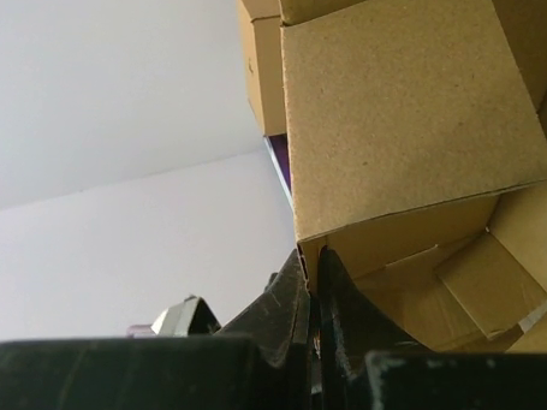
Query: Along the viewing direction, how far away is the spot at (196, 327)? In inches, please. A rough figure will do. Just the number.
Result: 12
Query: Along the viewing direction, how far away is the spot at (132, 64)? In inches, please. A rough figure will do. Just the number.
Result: 29
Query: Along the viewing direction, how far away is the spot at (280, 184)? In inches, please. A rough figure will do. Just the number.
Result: 40
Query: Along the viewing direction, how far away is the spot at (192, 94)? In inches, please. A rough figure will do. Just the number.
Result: 32
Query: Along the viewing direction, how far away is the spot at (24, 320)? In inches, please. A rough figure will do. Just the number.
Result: 35
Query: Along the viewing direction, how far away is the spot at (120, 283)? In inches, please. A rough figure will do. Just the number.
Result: 36
